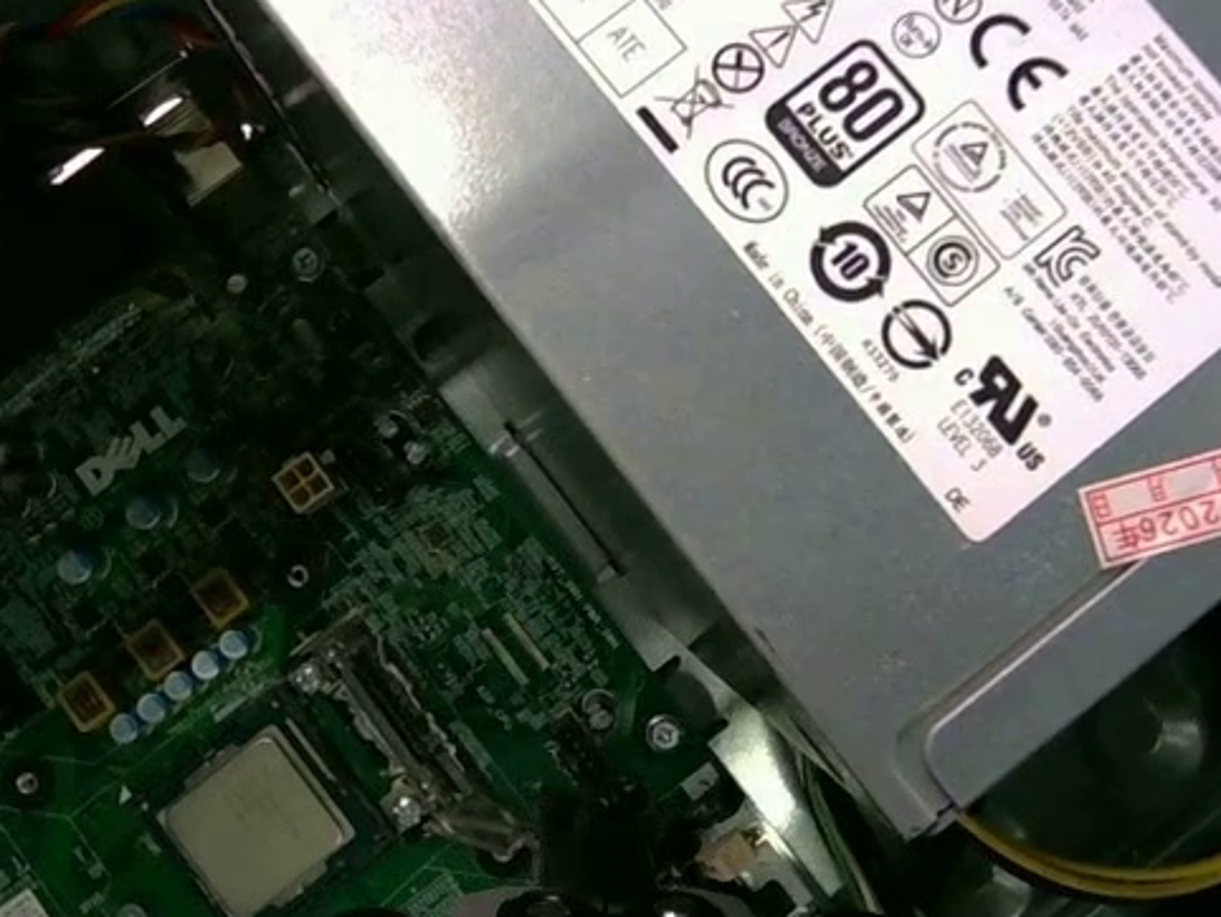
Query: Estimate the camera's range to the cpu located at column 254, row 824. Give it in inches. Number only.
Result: 8.4
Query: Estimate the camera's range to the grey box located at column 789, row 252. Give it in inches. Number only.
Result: 3.4
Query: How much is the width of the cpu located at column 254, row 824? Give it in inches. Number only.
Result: 1.3
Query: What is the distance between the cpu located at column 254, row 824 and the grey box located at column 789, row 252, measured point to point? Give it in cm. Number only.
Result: 18.1
